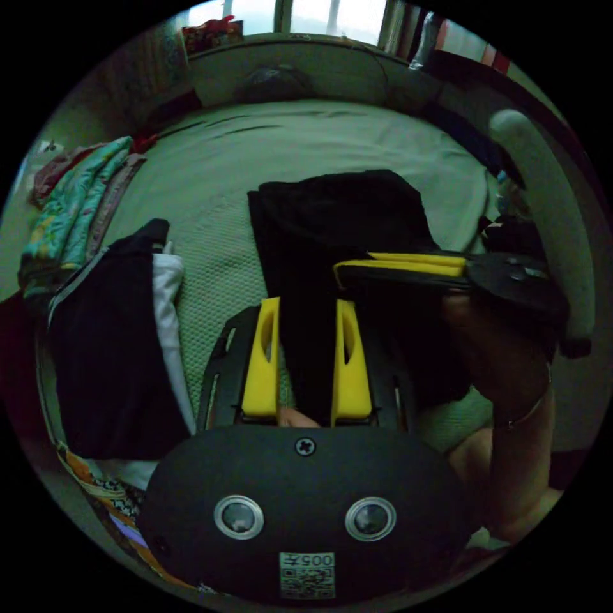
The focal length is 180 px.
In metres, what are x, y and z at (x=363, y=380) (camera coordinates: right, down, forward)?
(0.024, 0.030, 0.073)

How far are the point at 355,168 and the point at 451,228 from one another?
8.71 inches

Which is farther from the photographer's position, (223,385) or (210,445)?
(223,385)

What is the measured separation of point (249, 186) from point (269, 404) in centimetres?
32.1

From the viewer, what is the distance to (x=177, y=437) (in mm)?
141

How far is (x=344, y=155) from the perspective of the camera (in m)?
0.299

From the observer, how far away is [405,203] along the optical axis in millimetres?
224

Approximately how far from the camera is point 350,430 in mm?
50

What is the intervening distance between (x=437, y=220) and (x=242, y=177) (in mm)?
369

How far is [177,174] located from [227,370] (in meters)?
0.487

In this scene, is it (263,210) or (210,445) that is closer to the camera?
(210,445)

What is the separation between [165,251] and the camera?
0.622 feet

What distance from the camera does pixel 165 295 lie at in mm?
159

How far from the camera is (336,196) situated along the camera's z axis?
0.747 feet

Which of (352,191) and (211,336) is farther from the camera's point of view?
(352,191)

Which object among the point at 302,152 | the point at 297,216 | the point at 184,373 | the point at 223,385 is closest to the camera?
the point at 223,385

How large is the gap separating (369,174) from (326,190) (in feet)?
0.291

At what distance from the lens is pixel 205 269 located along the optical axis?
0.654ft

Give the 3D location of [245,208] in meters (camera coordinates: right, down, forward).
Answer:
(-0.096, -0.155, 0.233)

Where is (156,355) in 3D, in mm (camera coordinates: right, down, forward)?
(-159, 46, 143)

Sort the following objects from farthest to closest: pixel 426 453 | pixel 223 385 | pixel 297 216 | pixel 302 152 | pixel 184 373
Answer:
pixel 302 152 → pixel 297 216 → pixel 184 373 → pixel 223 385 → pixel 426 453

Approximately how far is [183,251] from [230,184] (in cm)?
15.3

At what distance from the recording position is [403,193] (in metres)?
0.221
